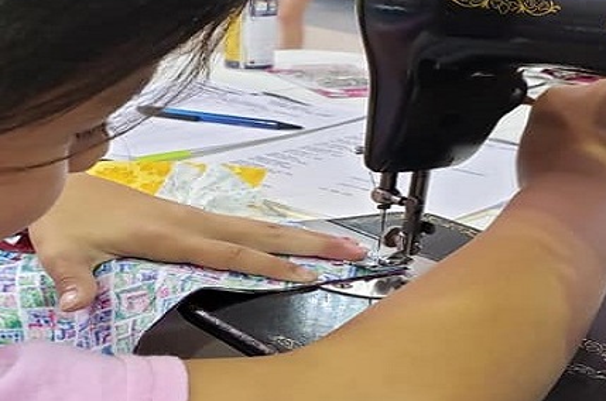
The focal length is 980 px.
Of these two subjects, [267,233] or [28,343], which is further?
[267,233]

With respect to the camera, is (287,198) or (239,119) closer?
(287,198)

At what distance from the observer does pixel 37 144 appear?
42cm

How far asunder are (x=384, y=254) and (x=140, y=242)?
179mm

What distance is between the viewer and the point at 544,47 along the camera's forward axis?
0.57 meters

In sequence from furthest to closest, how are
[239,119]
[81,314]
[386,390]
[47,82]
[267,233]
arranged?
1. [239,119]
2. [267,233]
3. [81,314]
4. [386,390]
5. [47,82]

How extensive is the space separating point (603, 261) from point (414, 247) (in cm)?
15

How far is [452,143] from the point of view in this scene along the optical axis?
0.67 metres

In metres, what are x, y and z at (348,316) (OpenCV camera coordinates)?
(0.03, 0.07, 0.62)

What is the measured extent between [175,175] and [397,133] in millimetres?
275

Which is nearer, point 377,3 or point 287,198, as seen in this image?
point 377,3

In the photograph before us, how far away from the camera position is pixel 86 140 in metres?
0.49

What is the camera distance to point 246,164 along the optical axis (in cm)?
99

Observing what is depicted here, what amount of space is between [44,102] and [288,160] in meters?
0.65

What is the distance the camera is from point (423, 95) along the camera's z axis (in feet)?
2.07

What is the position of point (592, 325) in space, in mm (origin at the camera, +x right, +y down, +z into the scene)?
(183, 79, 629)

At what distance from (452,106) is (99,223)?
0.80 feet

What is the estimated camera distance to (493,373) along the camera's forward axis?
0.48 metres

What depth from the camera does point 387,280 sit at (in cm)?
67

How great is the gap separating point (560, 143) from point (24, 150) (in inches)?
15.2

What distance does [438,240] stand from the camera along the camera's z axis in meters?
0.78

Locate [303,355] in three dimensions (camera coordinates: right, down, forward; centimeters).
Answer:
(0, 7, 46)

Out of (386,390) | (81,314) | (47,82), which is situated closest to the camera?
(47,82)
